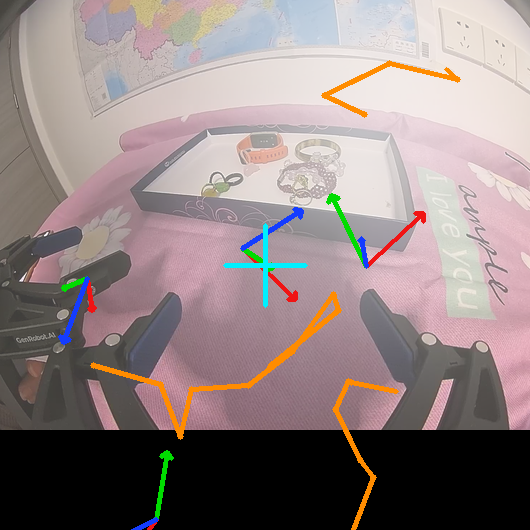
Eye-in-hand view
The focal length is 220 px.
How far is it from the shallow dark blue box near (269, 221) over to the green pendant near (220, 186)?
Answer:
Going straight from the shallow dark blue box near (269, 221) to the green pendant near (220, 186) covers 9.0 centimetres.
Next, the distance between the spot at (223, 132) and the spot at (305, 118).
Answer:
In the real scene, the spot at (223, 132) and the spot at (305, 118) are separated by 14.2 centimetres, point to point.
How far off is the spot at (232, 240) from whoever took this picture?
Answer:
The z-distance from the camera to the spot at (232, 240) is 18.9 centimetres.
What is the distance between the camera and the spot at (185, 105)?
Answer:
The depth of the spot at (185, 105) is 43.8 centimetres.
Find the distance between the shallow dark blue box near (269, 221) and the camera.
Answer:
The shallow dark blue box near (269, 221) is at a depth of 18.2 centimetres.
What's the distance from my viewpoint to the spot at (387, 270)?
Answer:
The depth at the spot at (387, 270) is 14.0 centimetres.
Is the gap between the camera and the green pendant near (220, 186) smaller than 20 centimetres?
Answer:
no
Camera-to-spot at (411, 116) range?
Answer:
From the lens, the spot at (411, 116) is about 28.6 centimetres away.
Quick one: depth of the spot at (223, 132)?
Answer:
The spot at (223, 132) lies at roughly 35.1 centimetres from the camera.
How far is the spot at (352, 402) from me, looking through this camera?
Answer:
The spot at (352, 402) sits 7.9 centimetres from the camera.
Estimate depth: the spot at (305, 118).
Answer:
In camera coordinates, the spot at (305, 118) has a depth of 35.5 centimetres.
